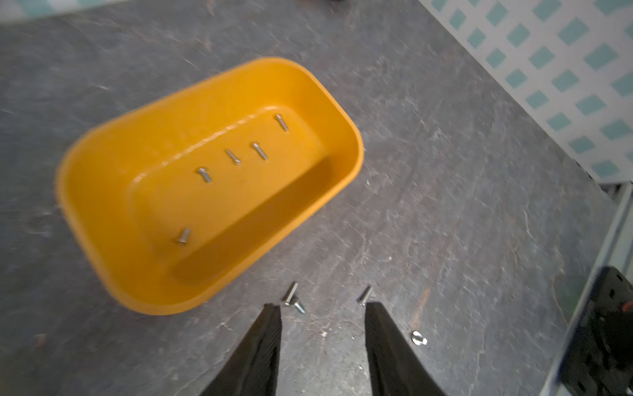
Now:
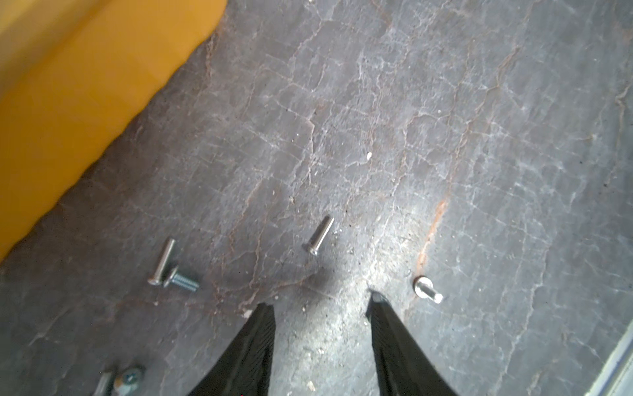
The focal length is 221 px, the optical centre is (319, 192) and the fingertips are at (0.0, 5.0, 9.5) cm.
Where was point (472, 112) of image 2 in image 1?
[439, 245]
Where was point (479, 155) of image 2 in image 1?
[444, 268]
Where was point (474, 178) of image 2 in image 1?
[442, 279]
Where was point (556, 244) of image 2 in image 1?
[489, 327]
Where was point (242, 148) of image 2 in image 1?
[332, 243]
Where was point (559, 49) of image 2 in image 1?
[480, 222]
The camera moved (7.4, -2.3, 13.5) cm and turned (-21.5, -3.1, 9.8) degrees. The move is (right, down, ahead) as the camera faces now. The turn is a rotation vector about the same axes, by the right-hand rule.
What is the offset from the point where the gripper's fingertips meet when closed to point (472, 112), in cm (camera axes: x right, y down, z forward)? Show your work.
Match in image 1: (439, 245)
Lens distortion: small, but non-square pixels can throw off triangulation
Depth ≈ 14.3 cm
Right of the camera ≈ 9.9 cm
Down from the camera ≈ -4.8 cm
From the fingertips = (right, down, depth) - fingertips = (9.9, -4.8, 14.3) - (0.0, 5.0, 9.5) = (9.9, -9.8, 4.8) cm
Would closing now pinch that exact spot? no
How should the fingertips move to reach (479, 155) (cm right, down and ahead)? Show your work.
Match in image 1: (444, 268)
Lens distortion: small, but non-square pixels can throw off triangulation
Depth ≈ 14.3 cm
Right of the camera ≈ 10.4 cm
Down from the camera ≈ -2.2 cm
From the fingertips = (right, down, depth) - fingertips = (10.4, -2.2, 14.3) - (0.0, 5.0, 9.5) = (10.4, -7.2, 4.8) cm
Would closing now pinch that exact spot? no
